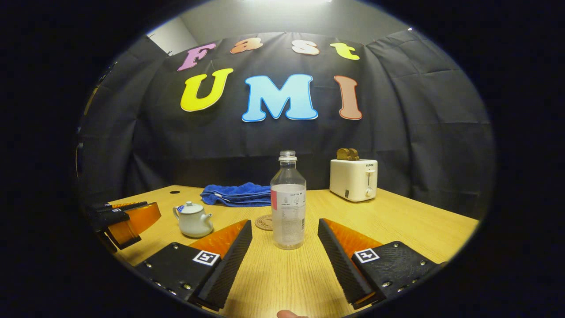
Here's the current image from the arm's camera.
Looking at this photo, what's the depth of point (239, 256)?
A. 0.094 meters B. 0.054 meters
A
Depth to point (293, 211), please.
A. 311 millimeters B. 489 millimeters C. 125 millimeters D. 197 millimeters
D
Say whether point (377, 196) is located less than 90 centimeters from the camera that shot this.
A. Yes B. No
A
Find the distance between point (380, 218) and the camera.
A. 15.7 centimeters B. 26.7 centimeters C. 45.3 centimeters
B
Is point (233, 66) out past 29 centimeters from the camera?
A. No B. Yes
B
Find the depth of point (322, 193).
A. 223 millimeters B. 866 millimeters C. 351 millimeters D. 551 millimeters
D
